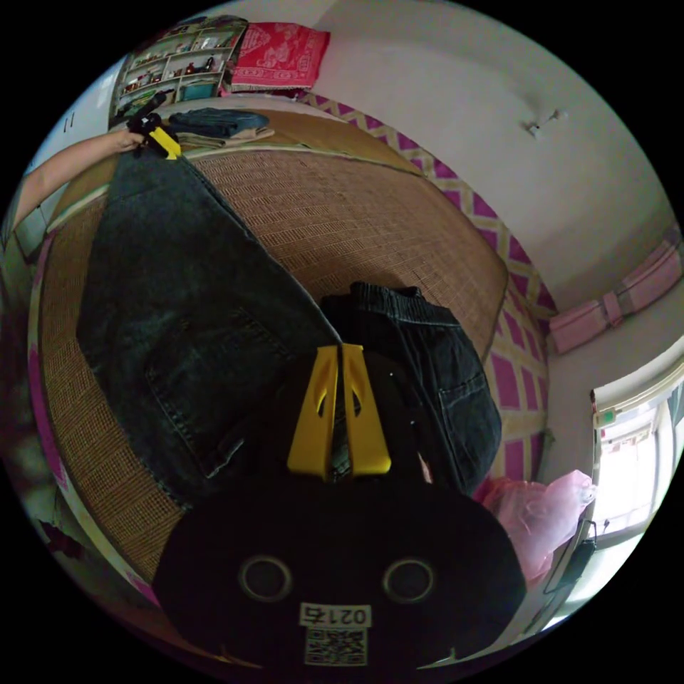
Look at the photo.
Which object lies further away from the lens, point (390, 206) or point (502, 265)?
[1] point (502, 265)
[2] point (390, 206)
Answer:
1
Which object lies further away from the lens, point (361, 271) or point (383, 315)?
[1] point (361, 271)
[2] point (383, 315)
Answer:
1
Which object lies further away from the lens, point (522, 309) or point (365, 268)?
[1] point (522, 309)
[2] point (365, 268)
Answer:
1
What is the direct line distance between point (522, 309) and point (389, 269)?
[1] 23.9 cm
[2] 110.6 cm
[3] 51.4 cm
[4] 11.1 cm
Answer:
2
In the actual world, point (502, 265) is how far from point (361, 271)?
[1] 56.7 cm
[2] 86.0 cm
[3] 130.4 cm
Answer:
3
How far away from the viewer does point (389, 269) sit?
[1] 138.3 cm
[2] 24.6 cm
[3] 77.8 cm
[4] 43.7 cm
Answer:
4
